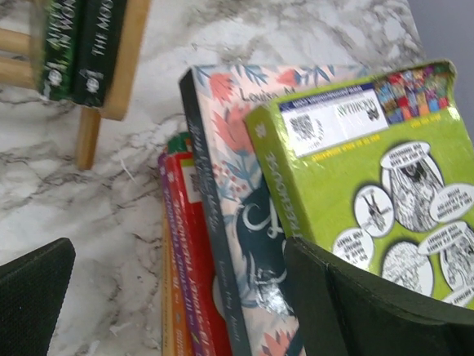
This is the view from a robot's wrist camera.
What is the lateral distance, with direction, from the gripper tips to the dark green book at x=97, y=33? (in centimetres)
left by 3.6
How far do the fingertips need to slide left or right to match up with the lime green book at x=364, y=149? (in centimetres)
right by 9.7
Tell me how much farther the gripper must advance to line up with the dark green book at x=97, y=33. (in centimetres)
7.6
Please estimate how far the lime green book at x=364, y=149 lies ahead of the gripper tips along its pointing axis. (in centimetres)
5.8
